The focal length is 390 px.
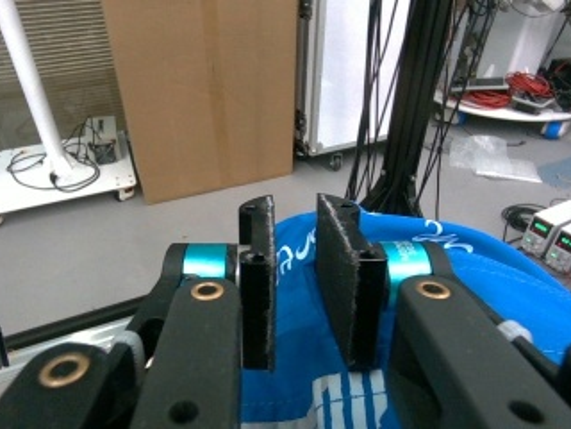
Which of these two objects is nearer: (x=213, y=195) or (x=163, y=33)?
(x=163, y=33)

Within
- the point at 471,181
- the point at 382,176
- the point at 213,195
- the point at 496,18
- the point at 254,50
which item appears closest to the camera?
the point at 382,176

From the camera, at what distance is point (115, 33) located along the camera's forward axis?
4.258ft

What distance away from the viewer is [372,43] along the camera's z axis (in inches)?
37.06

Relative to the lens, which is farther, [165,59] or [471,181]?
[471,181]

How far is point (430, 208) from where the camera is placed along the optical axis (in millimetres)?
1787

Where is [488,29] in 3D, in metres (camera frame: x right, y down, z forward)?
(1.192, -1.093, 2.376)

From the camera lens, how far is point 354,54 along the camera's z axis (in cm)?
167.9

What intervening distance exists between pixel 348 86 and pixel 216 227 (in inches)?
33.92

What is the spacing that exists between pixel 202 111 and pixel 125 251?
64.0cm

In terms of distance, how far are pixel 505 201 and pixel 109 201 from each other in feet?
5.924

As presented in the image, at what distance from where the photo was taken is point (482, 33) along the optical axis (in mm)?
2423

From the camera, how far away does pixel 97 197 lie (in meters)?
1.735

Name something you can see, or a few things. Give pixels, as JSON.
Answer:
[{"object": "blue cap", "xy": [484, 295]}]

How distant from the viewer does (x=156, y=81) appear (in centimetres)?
143.8

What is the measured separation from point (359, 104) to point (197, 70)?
0.778m

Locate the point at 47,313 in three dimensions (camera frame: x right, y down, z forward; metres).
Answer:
(-0.777, 0.324, 1.205)

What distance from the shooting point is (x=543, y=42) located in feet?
7.999
